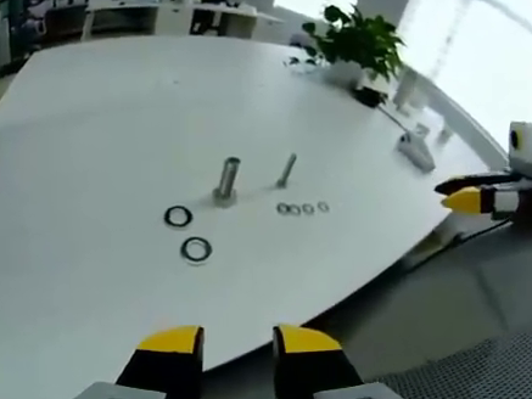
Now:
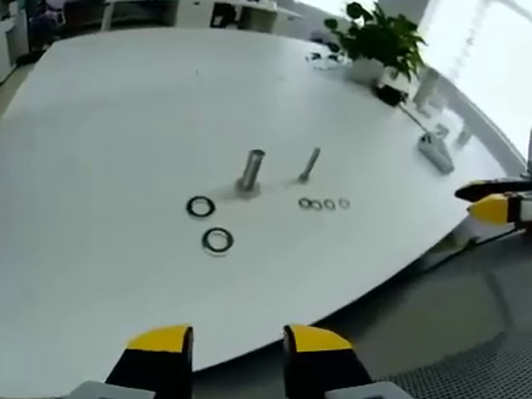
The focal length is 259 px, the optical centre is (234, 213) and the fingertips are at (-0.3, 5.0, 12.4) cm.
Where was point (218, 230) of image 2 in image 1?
[196, 239]
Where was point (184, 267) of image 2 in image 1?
[163, 277]
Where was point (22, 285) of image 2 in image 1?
[8, 299]
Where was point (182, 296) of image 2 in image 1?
[162, 306]
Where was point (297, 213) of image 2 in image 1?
[275, 219]
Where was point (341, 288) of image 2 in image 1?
[323, 292]
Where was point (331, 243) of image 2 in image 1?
[311, 248]
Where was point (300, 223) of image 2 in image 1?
[278, 228]
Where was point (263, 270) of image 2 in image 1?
[243, 277]
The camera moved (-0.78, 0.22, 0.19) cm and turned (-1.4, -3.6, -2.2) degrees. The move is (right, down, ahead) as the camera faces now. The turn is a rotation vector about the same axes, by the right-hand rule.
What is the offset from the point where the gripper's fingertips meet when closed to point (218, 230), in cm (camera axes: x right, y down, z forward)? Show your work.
Same point in image 1: (196, 239)
Lens distortion: small
Without the rotation = (196, 239) rotated by (1.4, 3.6, 2.2) degrees = (212, 231)
Shift in x = 212 - 218 = -6 px, too small to triangulate
Depth ≈ 29.9 cm
Right of the camera = (x - centre x) × depth / focal length = (218 - 234) × 29.9 / 259 = -1.8 cm
Down from the camera = (y - centre y) × depth / focal length = (230 - 213) × 29.9 / 259 = 2.0 cm
Offset = (right, down, depth) - fingertips = (-1.8, 2.0, 29.9) - (-0.3, 5.0, 12.4) = (-1.5, -3.0, 17.5) cm
Would closing now pinch that exact spot? no
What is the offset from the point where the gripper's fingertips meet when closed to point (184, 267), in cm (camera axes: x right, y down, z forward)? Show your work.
Same point in image 1: (163, 277)
Lens distortion: small
Without the rotation = (163, 277) rotated by (1.4, 3.6, 2.2) degrees = (178, 267)
Shift in x = 178 - 184 = -6 px, too small to triangulate
Depth ≈ 26.3 cm
Right of the camera ≈ -5.2 cm
Down from the camera ≈ 5.6 cm
Offset = (right, down, depth) - fingertips = (-5.2, 5.6, 26.3) - (-0.3, 5.0, 12.4) = (-4.9, 0.6, 13.9) cm
Would closing now pinch that exact spot? no
